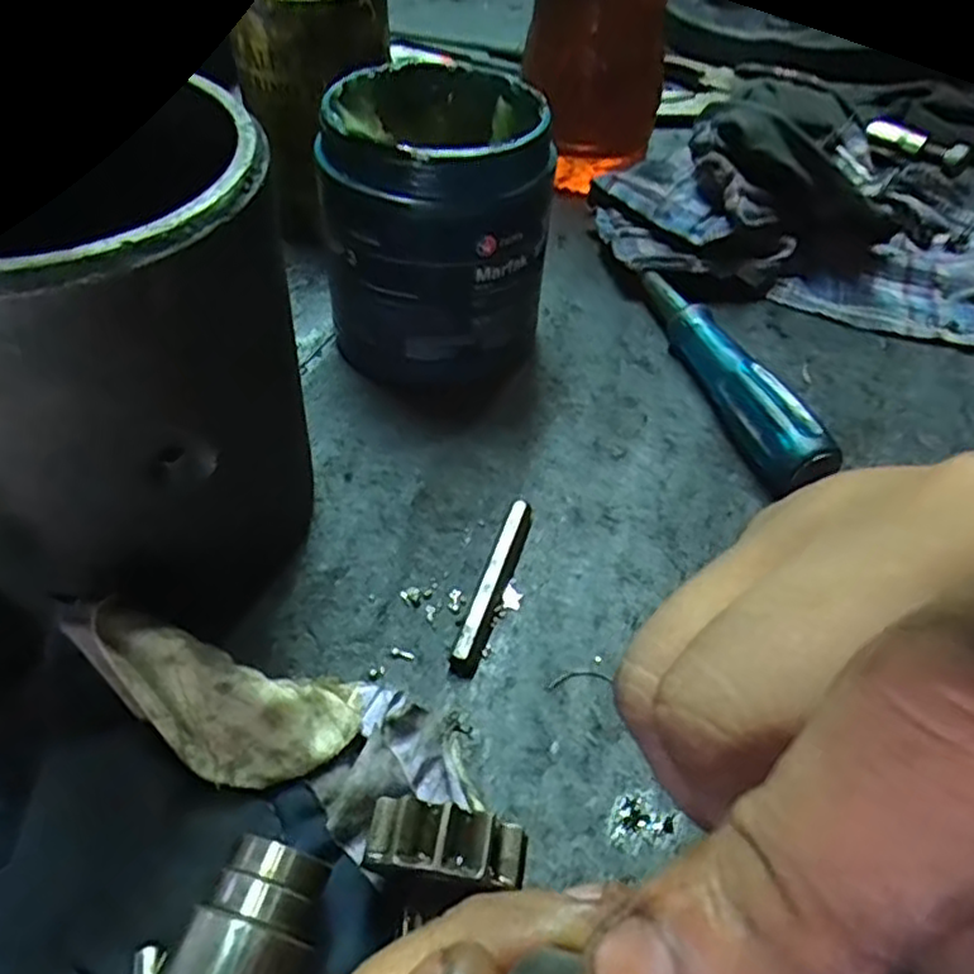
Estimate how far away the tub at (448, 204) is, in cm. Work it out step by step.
Edge pixels: (434, 59), (434, 389)
Physical size ~ 13.6 cm
Size in the image = 389 - 59 = 330 px
Focal length ~ 750 px
Depth = focal length * physical size / size in the image = 750 * 13.6 / 330 = 30.9 cm
